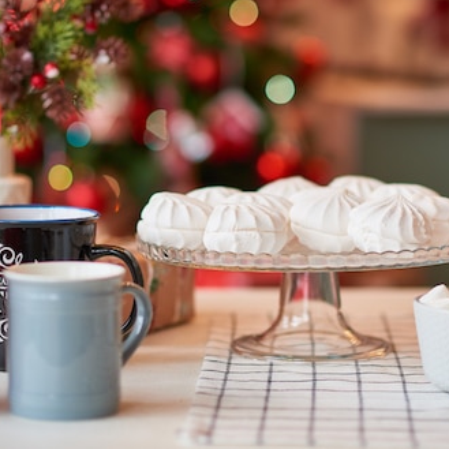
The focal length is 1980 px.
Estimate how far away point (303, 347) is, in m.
1.65
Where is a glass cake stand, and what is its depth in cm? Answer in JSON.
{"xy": [314, 294], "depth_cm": 169.5}
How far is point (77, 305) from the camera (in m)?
1.41
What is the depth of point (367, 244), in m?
1.57
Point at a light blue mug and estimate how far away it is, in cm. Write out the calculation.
Position in the image: (70, 337)
Endpoints: (53, 419), (83, 262)
Span in the image = √((83 − 53)² + (419 − 262)²) = 160 px
Real span ≈ 11.4 cm
Distance = focal length × real span ÷ span in the image = 1980 × 11.4 ÷ 160 = 141.1 cm
